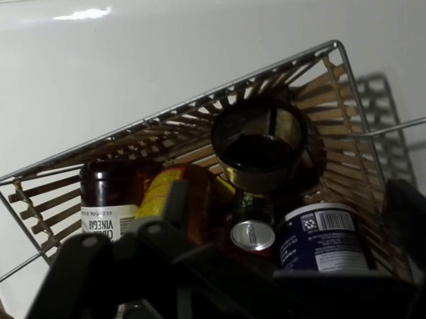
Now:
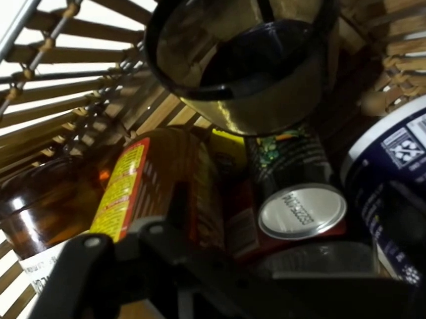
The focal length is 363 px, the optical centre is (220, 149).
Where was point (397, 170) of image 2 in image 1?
[302, 231]
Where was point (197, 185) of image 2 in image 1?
[202, 203]
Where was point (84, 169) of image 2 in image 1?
[138, 170]
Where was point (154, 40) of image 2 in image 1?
[215, 125]
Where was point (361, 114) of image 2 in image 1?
[301, 200]
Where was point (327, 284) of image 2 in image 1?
on the gripper
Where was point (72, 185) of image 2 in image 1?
[132, 176]
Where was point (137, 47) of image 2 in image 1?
[200, 120]
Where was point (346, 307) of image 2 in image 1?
on the gripper
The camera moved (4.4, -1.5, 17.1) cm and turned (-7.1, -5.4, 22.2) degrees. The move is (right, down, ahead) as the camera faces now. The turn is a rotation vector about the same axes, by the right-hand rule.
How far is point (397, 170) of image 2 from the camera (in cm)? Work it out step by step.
Same point in image 1: (302, 231)
Lens distortion: small
With the camera's turn undone = (302, 231) rotated by (7.1, 5.4, -22.2) degrees = (354, 144)
Shift in x = 354 - 397 = -43 px
Pixels from centre = 354 - 220 = 134 px
Depth = (focal length × move right - pixels from centre × move ahead) / shift = (363 × 4.4 - 134 × 17.1) / (-43) = (1597.2 - 2291.4) / (-43) = -694.2 / (-43) = 16.1 cm
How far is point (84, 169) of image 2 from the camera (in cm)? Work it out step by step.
Same point in image 1: (138, 170)
Lens distortion: small
With the camera's turn undone = (138, 170) rotated by (7.1, 5.4, -22.2) degrees = (178, 148)
Shift in x = 178 - 84 = 94 px
Pixels from centre = 178 - 220 = -42 px
Depth = (focal length × move right - pixels from centre × move ahead) / shift = (363 × 4.4 - (-42) × 17.1) / 94 = (1597.2 - (-718.2)) / 94 = 2315.4 / 94 = 24.6 cm
